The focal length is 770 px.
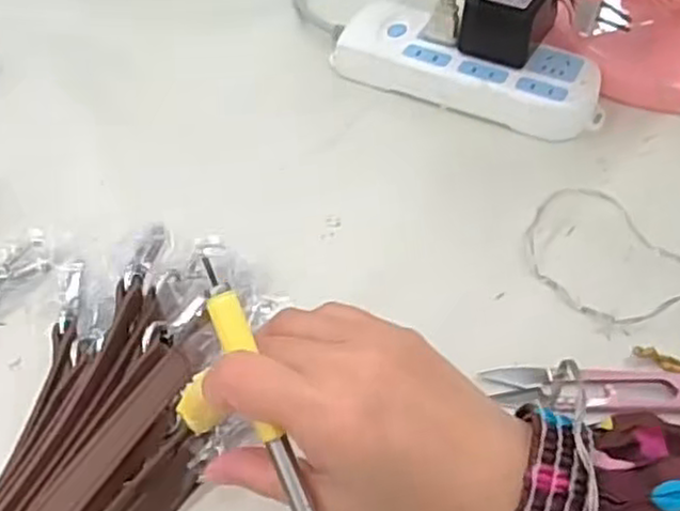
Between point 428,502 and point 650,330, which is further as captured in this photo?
point 650,330

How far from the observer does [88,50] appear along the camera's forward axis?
58.4 centimetres

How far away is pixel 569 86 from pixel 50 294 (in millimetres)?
350

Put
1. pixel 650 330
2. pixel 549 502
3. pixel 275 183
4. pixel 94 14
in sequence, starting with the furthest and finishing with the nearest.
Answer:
pixel 94 14 > pixel 275 183 > pixel 650 330 > pixel 549 502

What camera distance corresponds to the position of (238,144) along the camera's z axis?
1.723 ft

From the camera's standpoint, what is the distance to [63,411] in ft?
1.120

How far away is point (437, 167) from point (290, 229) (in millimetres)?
107

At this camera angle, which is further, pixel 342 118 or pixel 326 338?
pixel 342 118

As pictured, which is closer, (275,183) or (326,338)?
(326,338)

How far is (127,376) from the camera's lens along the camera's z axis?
0.354 metres

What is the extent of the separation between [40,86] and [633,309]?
427 mm

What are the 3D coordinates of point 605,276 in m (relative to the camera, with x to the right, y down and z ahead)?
(0.148, 0.012, 0.422)

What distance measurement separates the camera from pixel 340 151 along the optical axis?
51.0cm

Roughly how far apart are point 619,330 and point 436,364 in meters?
0.155

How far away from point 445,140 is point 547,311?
0.509ft

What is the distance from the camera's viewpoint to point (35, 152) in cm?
50.8

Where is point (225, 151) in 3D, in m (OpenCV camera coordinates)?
(-0.077, -0.071, 0.521)

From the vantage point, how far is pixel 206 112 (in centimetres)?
54.7

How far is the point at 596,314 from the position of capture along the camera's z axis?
1.335 ft

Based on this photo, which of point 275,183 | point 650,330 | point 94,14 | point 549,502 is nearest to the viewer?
point 549,502

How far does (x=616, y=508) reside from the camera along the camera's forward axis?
0.268m

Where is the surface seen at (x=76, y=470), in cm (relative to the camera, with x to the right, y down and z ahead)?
(-10.9, 8.9, 32.6)

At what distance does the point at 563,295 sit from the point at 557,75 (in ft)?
0.590
